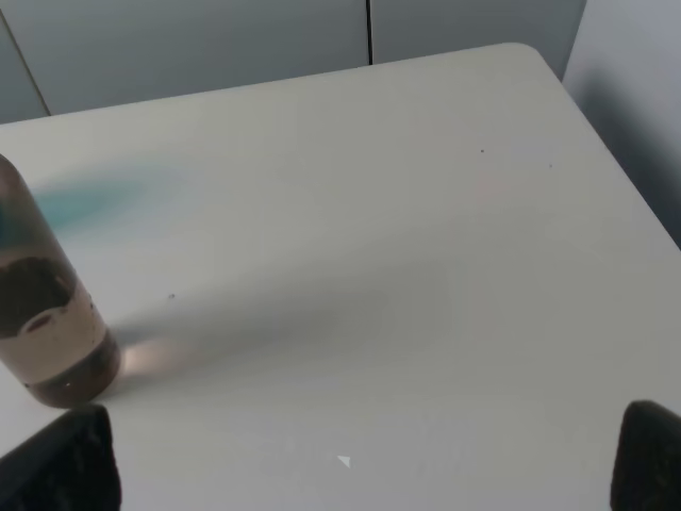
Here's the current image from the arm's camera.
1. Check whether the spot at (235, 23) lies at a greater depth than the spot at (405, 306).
Yes.
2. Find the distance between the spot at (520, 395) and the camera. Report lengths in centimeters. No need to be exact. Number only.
39
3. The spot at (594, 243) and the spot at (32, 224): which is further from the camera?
spot at (594, 243)
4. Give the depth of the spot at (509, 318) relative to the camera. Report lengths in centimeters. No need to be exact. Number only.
44
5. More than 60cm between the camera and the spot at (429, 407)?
No.
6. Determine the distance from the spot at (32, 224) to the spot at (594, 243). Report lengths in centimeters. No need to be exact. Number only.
37
